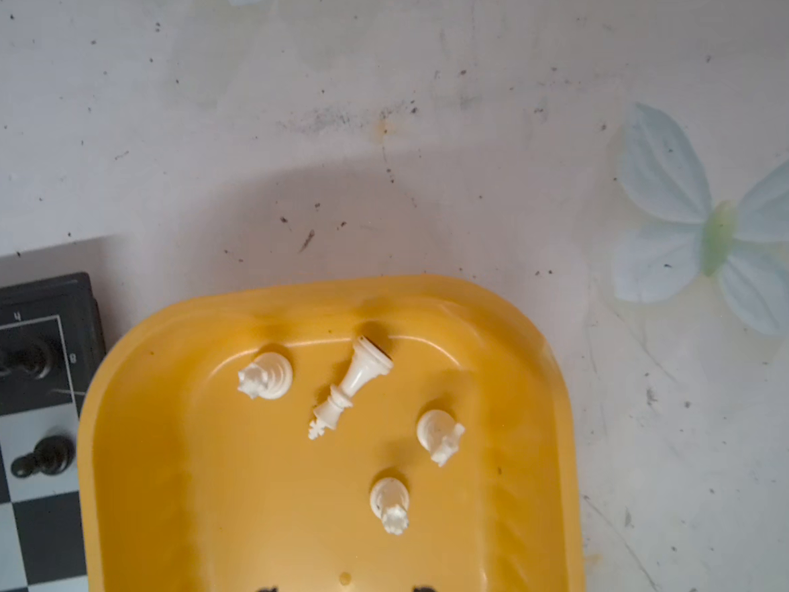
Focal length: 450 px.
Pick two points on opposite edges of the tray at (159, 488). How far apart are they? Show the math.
Real size ≈ 16.3 cm
Opposite edges: (84, 536), (578, 499)
Size in the image = √((578 - 84)² + (536 - 499)²) = 495 px
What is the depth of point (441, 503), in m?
0.208
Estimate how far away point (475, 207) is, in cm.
20.8
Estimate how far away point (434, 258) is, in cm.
20.9
